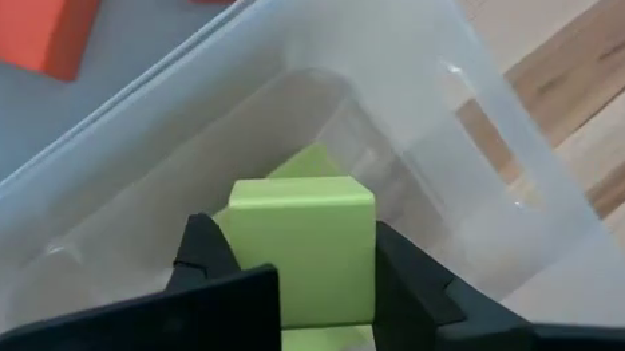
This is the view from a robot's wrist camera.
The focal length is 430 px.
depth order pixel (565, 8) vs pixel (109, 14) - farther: Pixel (565, 8).
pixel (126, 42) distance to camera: 174 millimeters.
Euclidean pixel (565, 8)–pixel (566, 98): 42 millimeters.
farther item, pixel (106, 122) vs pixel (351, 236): Pixel (106, 122).
